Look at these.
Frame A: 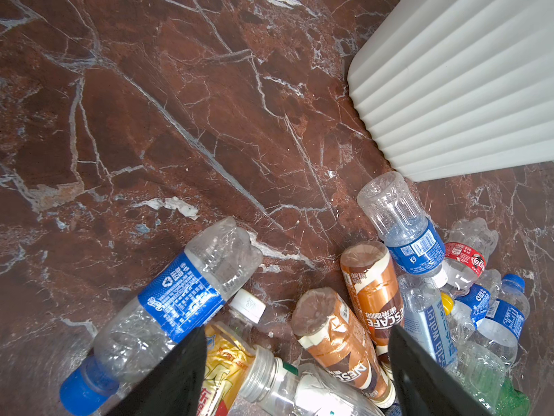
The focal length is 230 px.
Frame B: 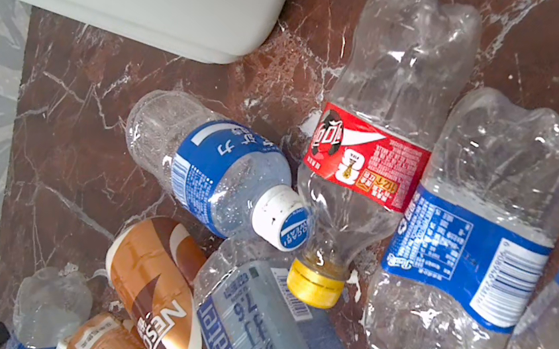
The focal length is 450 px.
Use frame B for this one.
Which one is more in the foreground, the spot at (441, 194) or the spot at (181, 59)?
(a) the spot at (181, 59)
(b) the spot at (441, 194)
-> b
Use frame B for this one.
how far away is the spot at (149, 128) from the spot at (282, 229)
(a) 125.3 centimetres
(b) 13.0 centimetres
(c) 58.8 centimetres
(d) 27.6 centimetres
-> b
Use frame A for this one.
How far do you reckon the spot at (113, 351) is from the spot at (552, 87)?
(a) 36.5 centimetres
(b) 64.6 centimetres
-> a
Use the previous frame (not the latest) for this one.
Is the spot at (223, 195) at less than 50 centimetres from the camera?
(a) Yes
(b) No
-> a
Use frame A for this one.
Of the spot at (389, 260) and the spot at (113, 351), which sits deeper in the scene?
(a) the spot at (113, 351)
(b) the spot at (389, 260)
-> b
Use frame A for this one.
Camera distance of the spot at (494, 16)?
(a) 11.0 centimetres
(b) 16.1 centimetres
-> b
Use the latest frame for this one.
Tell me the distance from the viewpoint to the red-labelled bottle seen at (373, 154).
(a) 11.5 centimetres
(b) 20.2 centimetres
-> b
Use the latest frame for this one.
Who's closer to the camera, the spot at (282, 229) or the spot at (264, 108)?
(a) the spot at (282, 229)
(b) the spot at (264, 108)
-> a
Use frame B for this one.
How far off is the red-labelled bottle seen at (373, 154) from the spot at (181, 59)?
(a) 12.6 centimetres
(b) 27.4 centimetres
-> b
